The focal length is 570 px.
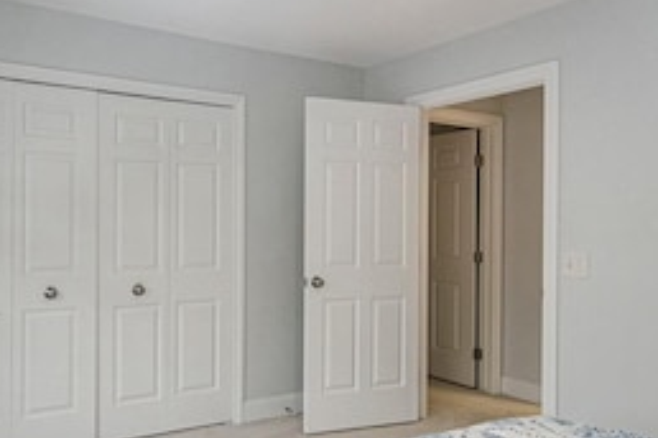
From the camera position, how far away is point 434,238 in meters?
5.30

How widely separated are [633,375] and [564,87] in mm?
1431

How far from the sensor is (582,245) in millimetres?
3229

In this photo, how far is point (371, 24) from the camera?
3.41 meters

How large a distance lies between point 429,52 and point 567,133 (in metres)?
1.05

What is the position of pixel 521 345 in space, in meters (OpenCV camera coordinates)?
(1.33, 0.97, 4.78)

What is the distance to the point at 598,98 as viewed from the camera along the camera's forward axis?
10.5 ft

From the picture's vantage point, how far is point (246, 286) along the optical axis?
139 inches

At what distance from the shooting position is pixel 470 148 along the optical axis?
5.06 metres

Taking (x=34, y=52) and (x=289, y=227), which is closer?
(x=34, y=52)

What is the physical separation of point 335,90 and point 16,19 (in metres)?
2.16

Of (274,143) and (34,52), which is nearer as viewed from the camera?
(34,52)

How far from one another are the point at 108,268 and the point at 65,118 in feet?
2.80

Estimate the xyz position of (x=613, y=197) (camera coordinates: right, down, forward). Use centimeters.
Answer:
(125, -9, 314)

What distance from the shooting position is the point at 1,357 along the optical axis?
253 cm

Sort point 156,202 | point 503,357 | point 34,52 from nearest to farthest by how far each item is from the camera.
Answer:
point 34,52, point 156,202, point 503,357

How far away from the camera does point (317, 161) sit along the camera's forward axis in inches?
140

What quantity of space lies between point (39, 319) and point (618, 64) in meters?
3.10

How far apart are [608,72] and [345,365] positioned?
205 centimetres

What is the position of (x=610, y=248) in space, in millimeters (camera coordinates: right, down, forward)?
(1246, 150, 3134)

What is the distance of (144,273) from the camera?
309 cm

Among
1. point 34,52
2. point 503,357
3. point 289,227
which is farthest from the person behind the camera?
point 503,357
